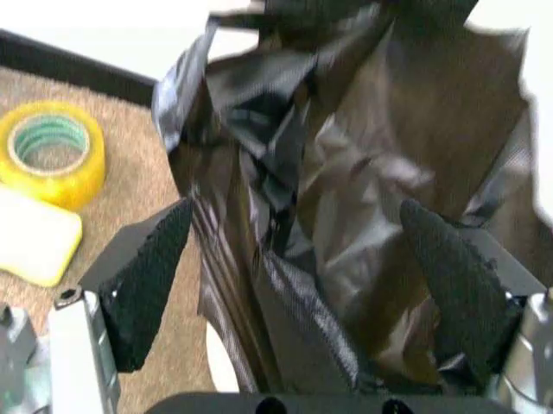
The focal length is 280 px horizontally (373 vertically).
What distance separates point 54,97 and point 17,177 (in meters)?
0.16

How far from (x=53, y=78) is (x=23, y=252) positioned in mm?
249

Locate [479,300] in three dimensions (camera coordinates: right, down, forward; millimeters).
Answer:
(61, 21, 83)

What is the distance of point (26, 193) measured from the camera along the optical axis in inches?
13.74

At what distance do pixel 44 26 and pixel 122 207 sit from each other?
232 millimetres

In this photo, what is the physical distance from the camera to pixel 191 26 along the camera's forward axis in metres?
0.43

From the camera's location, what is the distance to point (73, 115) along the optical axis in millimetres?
404

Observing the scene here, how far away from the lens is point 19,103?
42.3 cm

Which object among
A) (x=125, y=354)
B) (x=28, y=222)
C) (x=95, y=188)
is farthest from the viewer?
(x=95, y=188)

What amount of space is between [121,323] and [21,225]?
0.37 meters

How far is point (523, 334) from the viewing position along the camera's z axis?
0.231 ft

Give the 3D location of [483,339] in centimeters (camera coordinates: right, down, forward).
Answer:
(6.1, 2.9, 8.2)

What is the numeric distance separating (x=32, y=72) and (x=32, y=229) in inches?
9.28

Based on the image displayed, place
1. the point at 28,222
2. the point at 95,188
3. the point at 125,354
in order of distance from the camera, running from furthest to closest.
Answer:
the point at 95,188 → the point at 28,222 → the point at 125,354

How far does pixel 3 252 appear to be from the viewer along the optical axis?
0.32 metres

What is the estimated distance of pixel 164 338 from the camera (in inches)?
14.26

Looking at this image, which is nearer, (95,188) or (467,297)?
(467,297)

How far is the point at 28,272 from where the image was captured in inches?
12.68

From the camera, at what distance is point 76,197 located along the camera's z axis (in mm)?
382

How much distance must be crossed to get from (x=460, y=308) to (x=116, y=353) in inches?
4.23

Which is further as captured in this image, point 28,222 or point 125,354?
point 28,222

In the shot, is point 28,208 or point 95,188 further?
point 95,188

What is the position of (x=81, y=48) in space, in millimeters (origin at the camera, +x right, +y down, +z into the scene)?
(-309, -191, 437)
